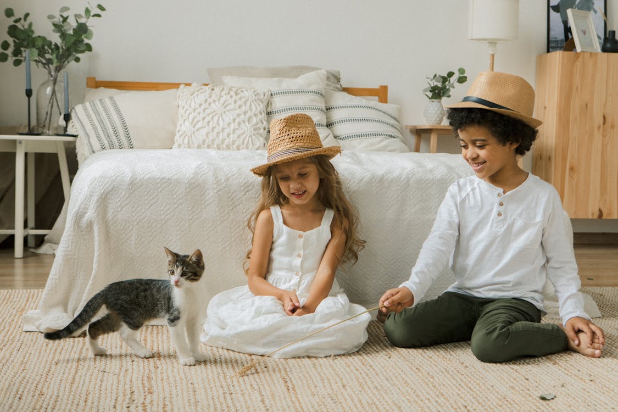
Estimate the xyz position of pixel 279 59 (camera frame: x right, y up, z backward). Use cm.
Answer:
(-16, 83, -373)

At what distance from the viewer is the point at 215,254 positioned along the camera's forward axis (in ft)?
6.30

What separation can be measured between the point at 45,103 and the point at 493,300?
243 cm

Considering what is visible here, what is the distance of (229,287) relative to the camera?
6.41 feet

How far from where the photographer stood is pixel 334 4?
3.78 m

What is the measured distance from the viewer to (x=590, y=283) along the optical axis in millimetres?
2623

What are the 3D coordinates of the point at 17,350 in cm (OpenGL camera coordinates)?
(-71, -35, -162)

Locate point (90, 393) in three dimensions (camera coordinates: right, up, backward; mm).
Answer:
(-440, -378, -1331)

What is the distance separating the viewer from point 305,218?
1.87m

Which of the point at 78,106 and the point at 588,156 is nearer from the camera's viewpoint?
the point at 78,106

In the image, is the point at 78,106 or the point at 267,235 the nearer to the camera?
the point at 267,235

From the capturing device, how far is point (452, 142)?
4047 millimetres

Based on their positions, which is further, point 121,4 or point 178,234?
point 121,4

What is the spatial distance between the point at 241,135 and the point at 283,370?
145cm

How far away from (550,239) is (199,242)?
97 centimetres

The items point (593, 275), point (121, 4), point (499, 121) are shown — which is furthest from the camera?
point (121, 4)

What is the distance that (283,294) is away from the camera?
172 cm

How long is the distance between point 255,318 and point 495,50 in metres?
2.86

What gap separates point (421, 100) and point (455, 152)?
39 cm

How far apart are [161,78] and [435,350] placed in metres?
2.47

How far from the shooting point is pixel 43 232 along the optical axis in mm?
3100

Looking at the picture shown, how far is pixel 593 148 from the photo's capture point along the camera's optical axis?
11.9 feet

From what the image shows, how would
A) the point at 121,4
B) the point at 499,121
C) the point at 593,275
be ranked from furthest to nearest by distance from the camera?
the point at 121,4 > the point at 593,275 > the point at 499,121
